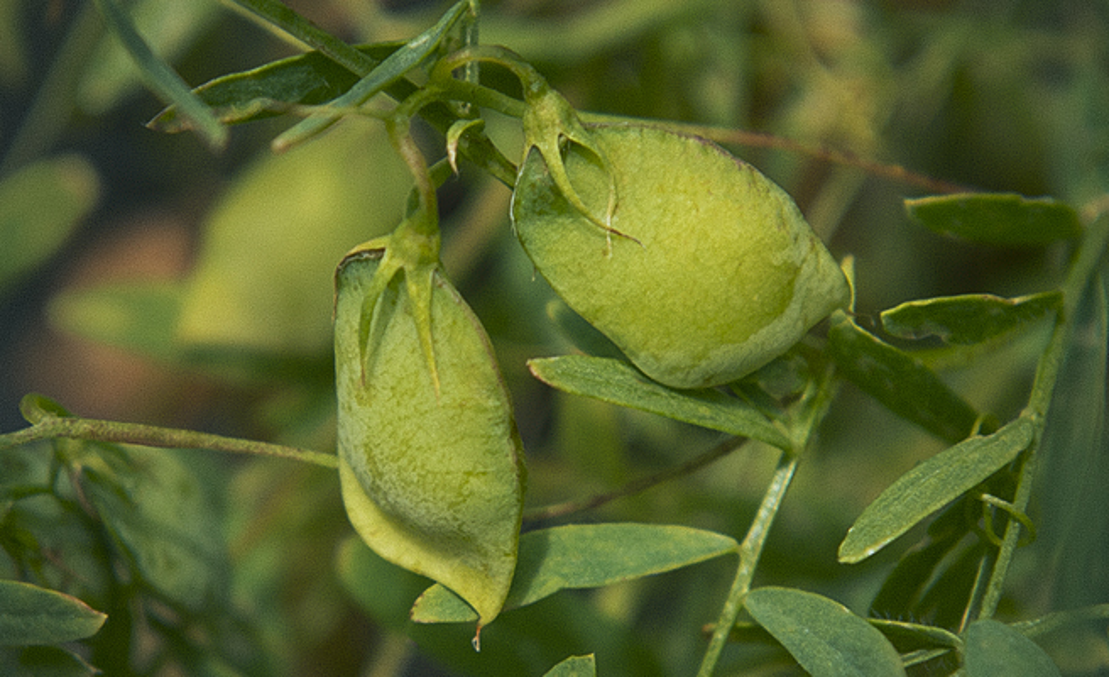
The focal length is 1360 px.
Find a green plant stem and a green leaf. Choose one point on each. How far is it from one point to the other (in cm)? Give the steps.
Green plant stem: at (636, 483), depth ≈ 5.6 cm
Green leaf: at (585, 562), depth ≈ 5.1 cm
Gap across the image ≈ 0.3 cm
Depth gap = 5.6 - 5.1 = 0.5 cm
Total distance = sqrt(gap across the image^2 + depth gap^2) = sqrt(0.3^2 + 0.5^2) = 0.6 cm
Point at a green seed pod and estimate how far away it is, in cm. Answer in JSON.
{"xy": [426, 430], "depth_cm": 4.6}
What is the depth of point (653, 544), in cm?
5.3
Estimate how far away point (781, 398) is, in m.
0.05
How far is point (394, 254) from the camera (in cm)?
4.5
